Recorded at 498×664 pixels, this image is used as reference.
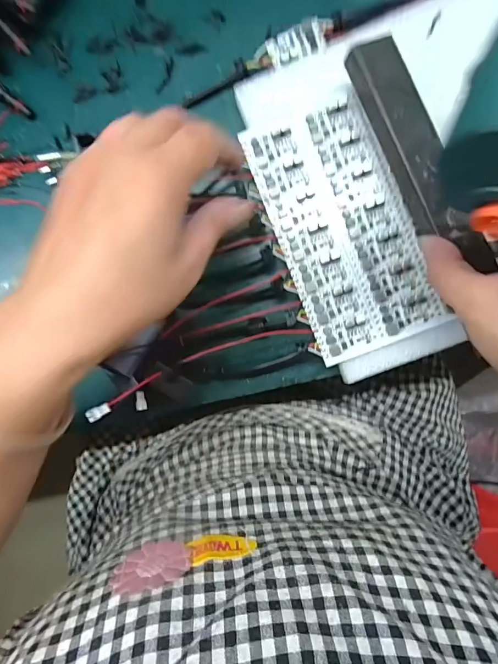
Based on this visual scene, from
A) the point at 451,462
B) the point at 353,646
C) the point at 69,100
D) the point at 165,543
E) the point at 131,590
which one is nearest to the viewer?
the point at 353,646

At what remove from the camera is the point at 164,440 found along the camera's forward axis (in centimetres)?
37.6

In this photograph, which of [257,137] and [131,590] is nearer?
[131,590]

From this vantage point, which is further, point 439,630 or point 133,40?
point 133,40

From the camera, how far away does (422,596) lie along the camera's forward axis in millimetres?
181

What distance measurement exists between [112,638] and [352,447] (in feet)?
0.758

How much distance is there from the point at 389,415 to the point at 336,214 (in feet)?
0.732

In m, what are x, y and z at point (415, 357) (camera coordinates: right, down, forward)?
(0.115, 0.018, 0.271)

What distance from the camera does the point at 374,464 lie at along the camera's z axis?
33.7 centimetres

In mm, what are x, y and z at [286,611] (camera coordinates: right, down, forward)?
(16, 119, 166)

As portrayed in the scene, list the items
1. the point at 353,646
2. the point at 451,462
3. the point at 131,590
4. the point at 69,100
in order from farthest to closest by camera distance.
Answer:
the point at 451,462, the point at 69,100, the point at 131,590, the point at 353,646

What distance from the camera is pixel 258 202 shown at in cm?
27.6

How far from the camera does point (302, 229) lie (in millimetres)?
273

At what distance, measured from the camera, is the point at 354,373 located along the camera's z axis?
278mm

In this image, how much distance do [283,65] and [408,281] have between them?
179mm

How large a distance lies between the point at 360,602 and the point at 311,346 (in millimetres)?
151

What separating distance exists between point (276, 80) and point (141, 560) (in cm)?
31.3

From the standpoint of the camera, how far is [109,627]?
0.169 m

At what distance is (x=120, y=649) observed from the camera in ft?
0.523

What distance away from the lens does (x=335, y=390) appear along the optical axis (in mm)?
407

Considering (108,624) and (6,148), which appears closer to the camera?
(108,624)

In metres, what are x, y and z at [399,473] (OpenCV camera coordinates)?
(0.134, 0.126, 0.348)

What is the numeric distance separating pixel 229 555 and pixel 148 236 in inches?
6.38
